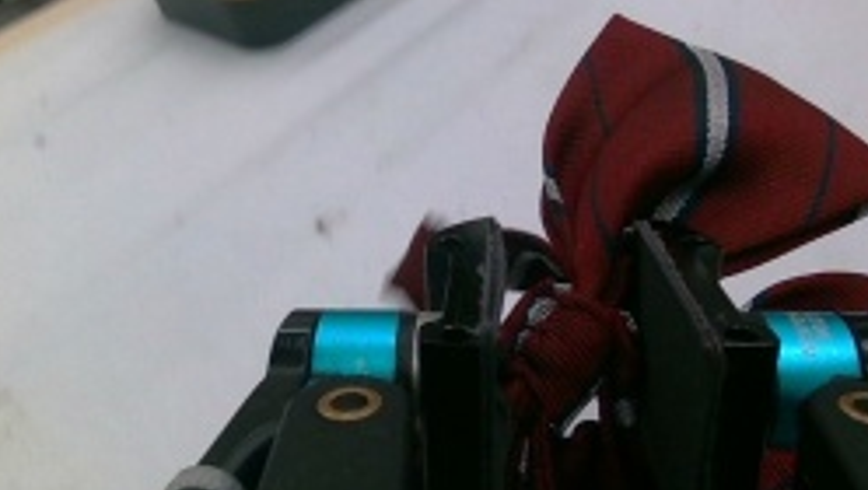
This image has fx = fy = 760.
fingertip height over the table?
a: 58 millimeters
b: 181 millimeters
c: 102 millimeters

c

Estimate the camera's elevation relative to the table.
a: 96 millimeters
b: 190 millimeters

b

